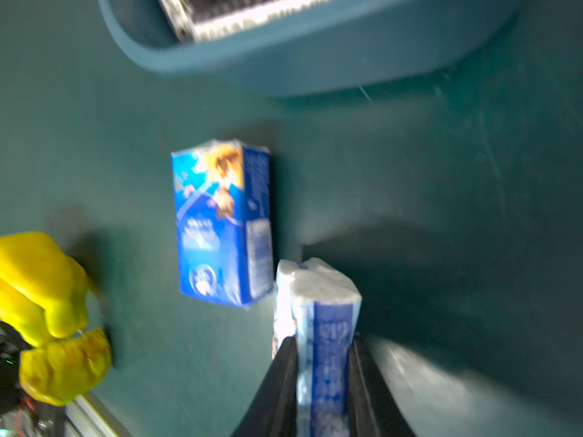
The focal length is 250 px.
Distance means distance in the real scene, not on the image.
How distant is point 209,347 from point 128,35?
0.546 ft

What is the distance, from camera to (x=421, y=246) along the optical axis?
0.339 ft

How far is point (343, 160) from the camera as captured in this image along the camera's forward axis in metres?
0.118

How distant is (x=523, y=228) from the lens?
0.277 feet

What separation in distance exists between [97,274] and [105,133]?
12.1 cm

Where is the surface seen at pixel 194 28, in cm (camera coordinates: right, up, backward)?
(-4.1, 7.7, -10.9)

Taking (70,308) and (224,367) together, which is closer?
(224,367)

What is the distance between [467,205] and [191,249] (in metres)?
0.130

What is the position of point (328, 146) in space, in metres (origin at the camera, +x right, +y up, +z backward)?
(0.019, 0.034, -0.121)

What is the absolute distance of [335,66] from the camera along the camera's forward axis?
0.089m

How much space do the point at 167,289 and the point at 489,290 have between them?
0.203 m

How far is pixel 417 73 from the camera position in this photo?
0.321ft

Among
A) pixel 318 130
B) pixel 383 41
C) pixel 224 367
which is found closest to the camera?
pixel 383 41

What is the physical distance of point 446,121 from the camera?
0.095 metres

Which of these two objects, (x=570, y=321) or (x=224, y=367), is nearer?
(x=570, y=321)

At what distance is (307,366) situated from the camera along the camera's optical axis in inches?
3.30

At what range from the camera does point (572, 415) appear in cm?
8.1

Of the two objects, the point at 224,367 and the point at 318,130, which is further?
the point at 224,367

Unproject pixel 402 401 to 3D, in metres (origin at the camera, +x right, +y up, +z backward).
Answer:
(0.053, -0.080, -0.111)

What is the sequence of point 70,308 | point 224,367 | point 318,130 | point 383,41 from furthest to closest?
point 70,308 → point 224,367 → point 318,130 → point 383,41

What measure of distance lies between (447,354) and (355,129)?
0.102 metres

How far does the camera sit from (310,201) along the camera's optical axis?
5.02 inches
